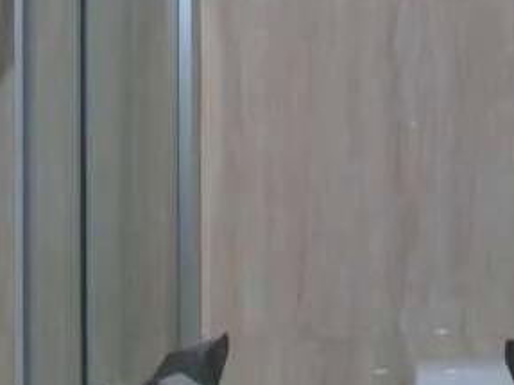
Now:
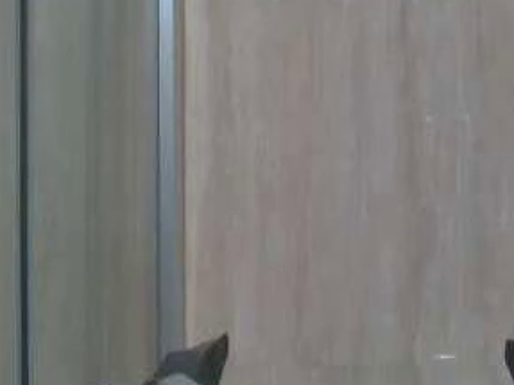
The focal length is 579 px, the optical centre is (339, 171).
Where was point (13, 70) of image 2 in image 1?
[76, 86]
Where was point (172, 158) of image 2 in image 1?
[190, 158]
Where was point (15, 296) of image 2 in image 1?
[79, 265]
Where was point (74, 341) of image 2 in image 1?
[116, 308]
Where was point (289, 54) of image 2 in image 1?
[291, 67]
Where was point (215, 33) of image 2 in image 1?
[227, 48]
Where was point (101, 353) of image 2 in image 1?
[134, 323]
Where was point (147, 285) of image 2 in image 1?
[169, 268]
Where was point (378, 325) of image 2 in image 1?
[369, 302]
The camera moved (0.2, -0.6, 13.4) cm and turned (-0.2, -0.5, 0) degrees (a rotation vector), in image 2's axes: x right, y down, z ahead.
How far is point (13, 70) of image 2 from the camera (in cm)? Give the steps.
In image 1: (76, 86)
Lens distortion: small, but non-square pixels can throw off triangulation
Depth by eye ≈ 50.7 cm
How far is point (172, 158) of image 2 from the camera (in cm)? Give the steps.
In image 1: (190, 158)
Lens distortion: small
Corrected for the turn = (190, 158) rotated by (0.2, 0.5, 0) degrees = (195, 156)
Parallax in x = 195 - 172 = 23 px
Pixels from centre = 195 - 339 = -144 px
Depth = (focal length * move right - pixels from centre * move ahead) / parallax = (579 * 0.2 - (-144) * 13.4) / 23 = (115.8 - (-1929.6)) / 23 = 2045.4 / 23 = 88.9 cm
